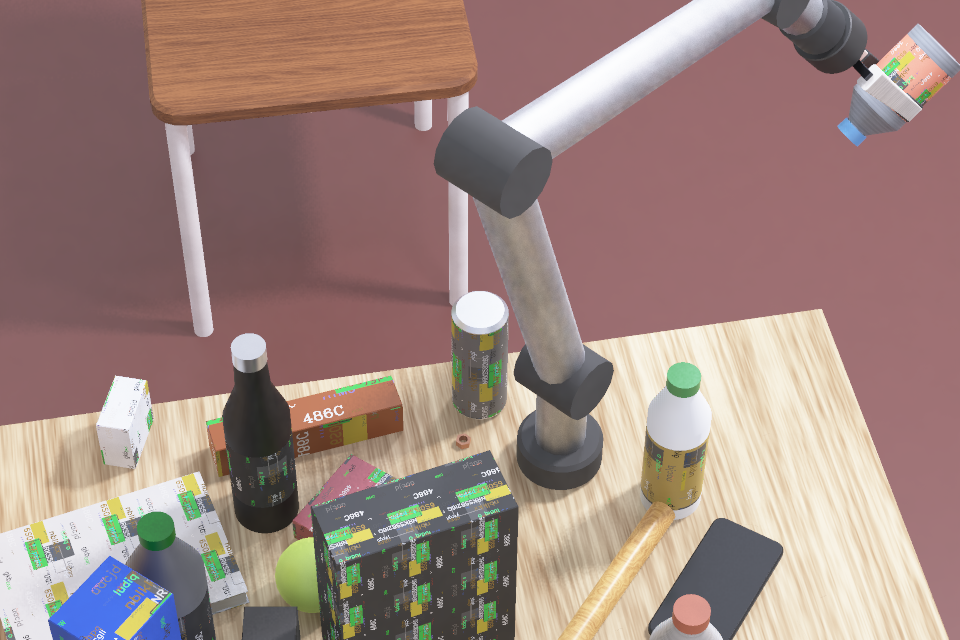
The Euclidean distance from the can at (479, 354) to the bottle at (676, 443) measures 0.21 metres.
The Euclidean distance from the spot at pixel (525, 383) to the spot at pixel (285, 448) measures 0.22 metres.
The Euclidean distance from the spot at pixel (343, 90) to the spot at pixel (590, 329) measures 0.58 metres.
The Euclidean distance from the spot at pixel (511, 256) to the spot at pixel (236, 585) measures 0.43 metres.
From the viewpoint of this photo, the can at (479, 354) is 2.06 metres away.
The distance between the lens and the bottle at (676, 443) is 1.97 metres.
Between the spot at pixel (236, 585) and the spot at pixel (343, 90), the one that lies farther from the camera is the spot at pixel (343, 90).
